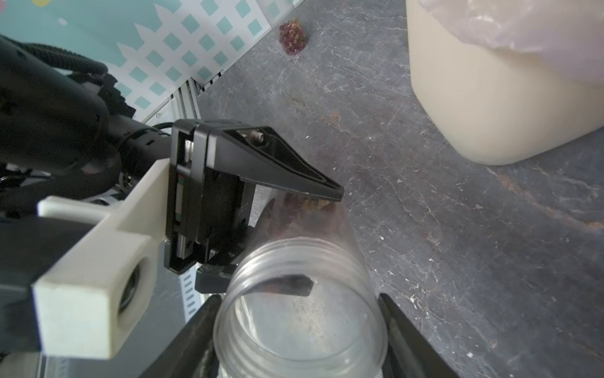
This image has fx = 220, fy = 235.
the spot at pixel (x=203, y=371)-the spot at pixel (x=487, y=221) closer to camera	spot at pixel (x=203, y=371)
the spot at pixel (x=400, y=272) z-depth (meters)	0.272
camera-to-spot at pixel (x=398, y=271) distance (meters)	0.273
the spot at pixel (x=184, y=80) depth value (meters)	0.607
